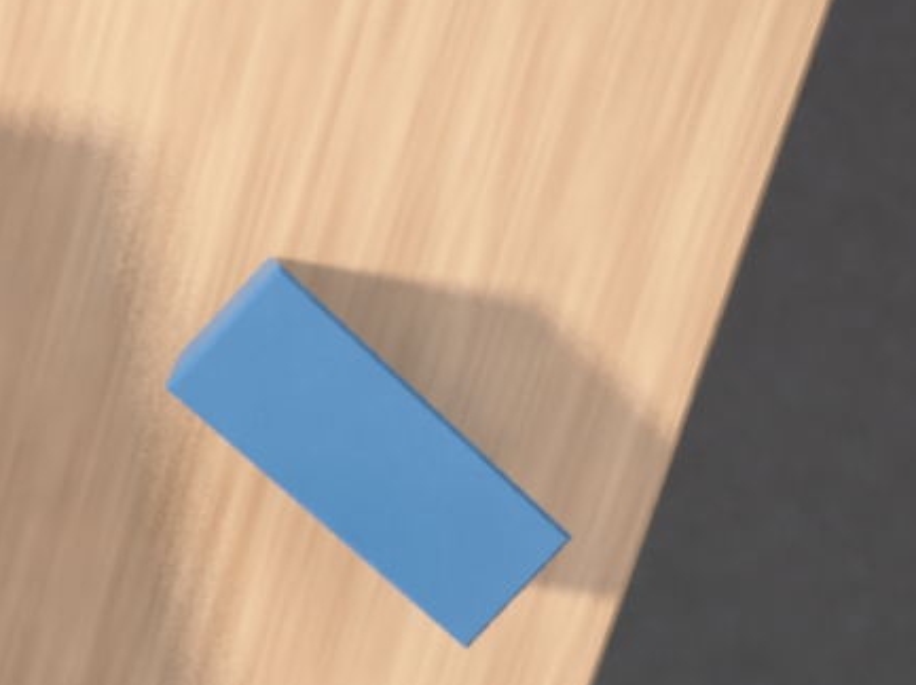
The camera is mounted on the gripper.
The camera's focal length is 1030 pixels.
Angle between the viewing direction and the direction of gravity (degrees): 14
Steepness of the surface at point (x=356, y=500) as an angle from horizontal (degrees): 0
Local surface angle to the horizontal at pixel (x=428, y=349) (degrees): 0
